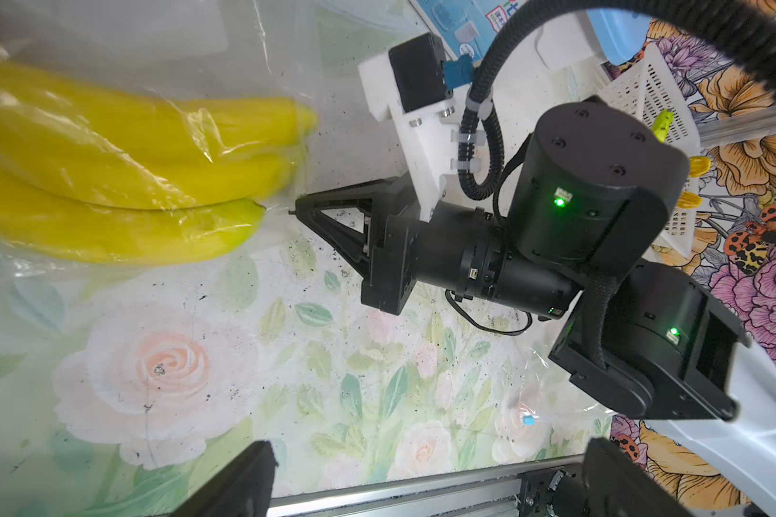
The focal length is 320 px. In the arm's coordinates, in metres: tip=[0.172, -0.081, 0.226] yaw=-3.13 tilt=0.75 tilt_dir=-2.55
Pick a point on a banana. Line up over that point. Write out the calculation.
Banana: at (133, 163)
Where the gripper would land: (270, 325)
Offset right in the picture ≈ -0.074 m
Offset up in the picture ≈ 0.105 m
Picture right, in the arm's axes = (cos(yaw), sin(yaw)) = (cos(-3.13), sin(-3.13)) = (-1.000, -0.012)
Picture up, in the arm's axes = (-sin(yaw), cos(yaw)) = (0.012, -1.000)
Move = offset right * picture right + offset up * picture up = -0.074 * (-1.000, -0.012) + 0.105 * (0.012, -1.000) = (0.075, -0.104) m
Goal = tip + move = (0.172, -0.081) + (0.075, -0.104) = (0.247, -0.185) m
Length of the move = sqrt(0.075^2 + (-0.104)^2) = 0.128 m
Lined up to begin with (within 0.02 m)? 0.128 >= 0.02, so no
